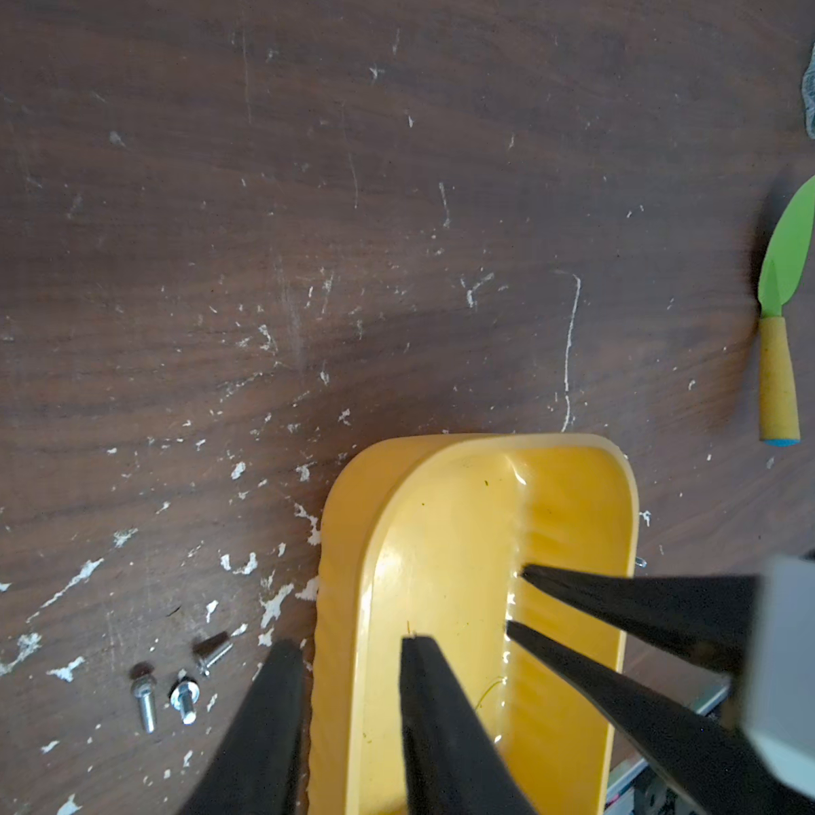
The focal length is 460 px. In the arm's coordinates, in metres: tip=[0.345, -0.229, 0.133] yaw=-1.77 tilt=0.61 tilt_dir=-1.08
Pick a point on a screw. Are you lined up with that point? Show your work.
Screw: at (144, 686)
Spot straight below the gripper: (215, 502)
Gap right in the image ≈ -0.031 m
Gap up in the image ≈ -0.068 m
Image right, in the arm's axes = (cos(yaw), sin(yaw)) = (cos(-1.77), sin(-1.77)) = (-0.198, -0.980)
Image up, in the arm's axes = (-sin(yaw), cos(yaw)) = (0.980, -0.198)
Move = gap right × image right + gap up × image up = -0.031 × (-0.198, -0.980) + (-0.068) × (0.980, -0.198) = (-0.061, 0.044) m
Target = tip + move = (0.345, -0.229) + (-0.061, 0.044) = (0.284, -0.185) m
Length of the move = √((-0.061)² + 0.044²) = 0.075 m
Lined up (within 0.02 m)? 0.075 ≥ 0.02, so no
